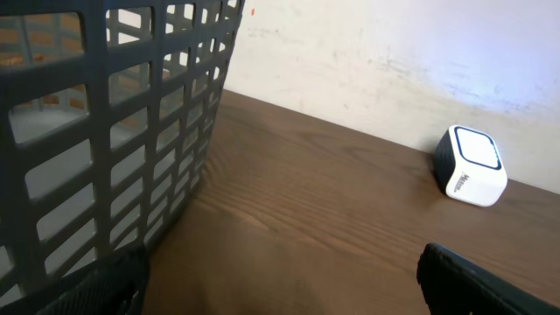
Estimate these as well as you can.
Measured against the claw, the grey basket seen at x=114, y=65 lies left.
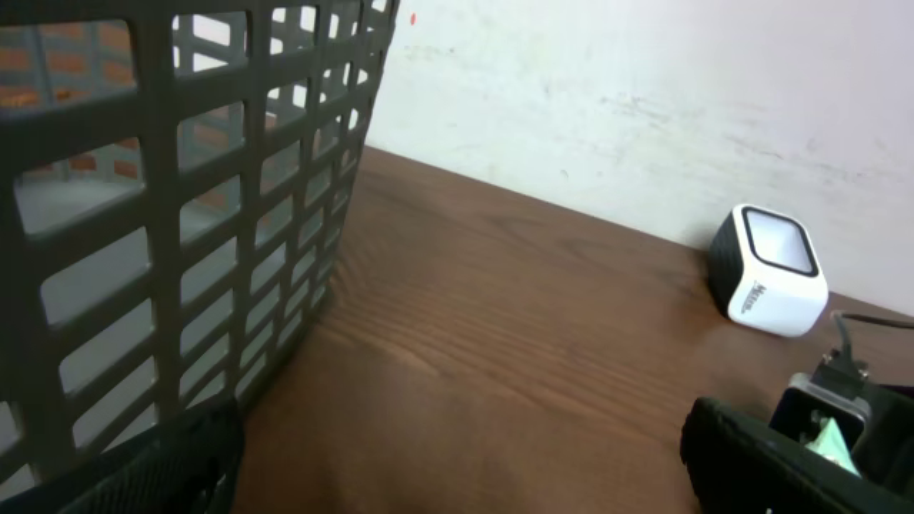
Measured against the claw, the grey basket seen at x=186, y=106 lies left.
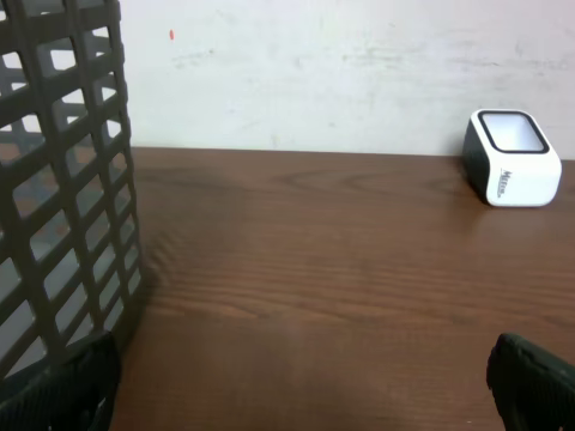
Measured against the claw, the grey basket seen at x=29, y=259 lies left.
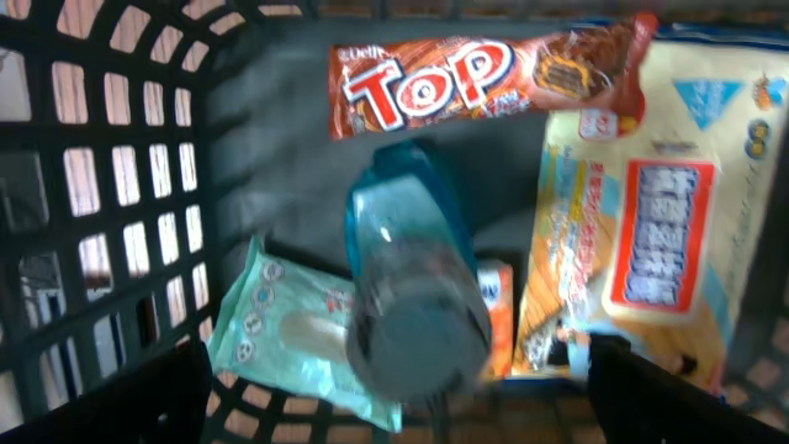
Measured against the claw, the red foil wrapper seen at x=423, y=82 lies right.
